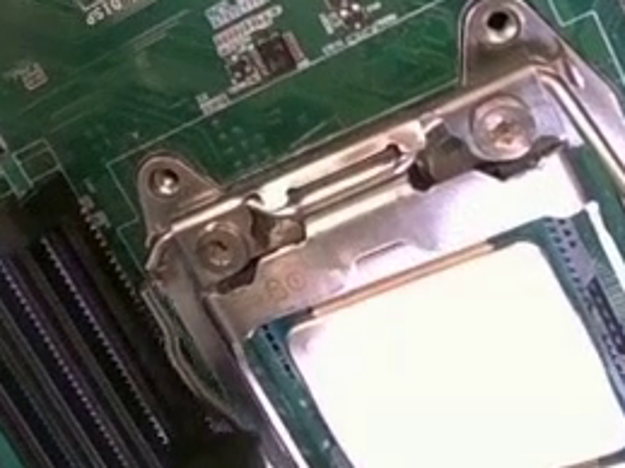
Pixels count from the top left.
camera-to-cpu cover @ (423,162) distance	14.3 centimetres.
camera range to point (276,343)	16.0 centimetres.
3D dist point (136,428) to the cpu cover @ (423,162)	7.1 centimetres.
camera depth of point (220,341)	16.1 centimetres.
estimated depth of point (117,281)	16.1 centimetres.
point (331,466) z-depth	16.8 centimetres.
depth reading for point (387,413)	15.7 centimetres.
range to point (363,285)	14.9 centimetres.
